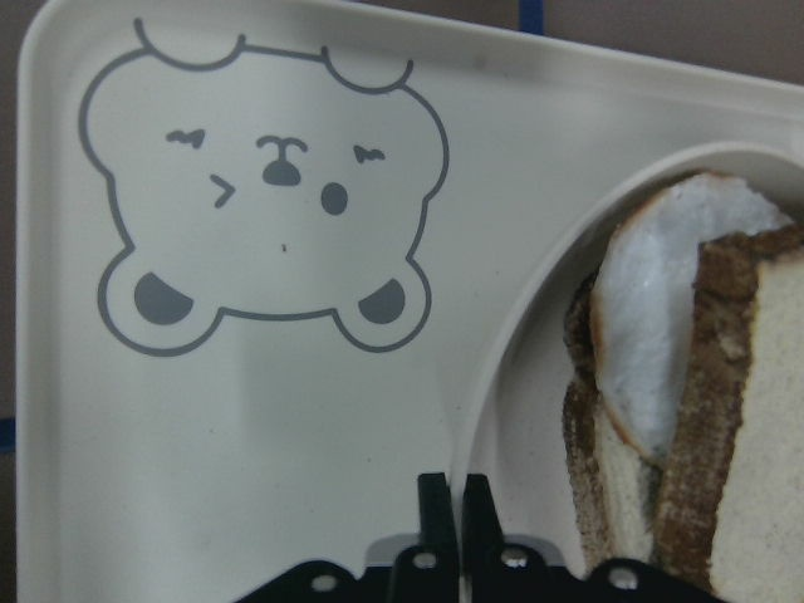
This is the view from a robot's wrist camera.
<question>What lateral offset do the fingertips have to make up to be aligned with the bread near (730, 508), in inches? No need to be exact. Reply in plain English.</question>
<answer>The left-right offset of the bread near (730, 508) with respect to the end effector is 3in right.</answer>
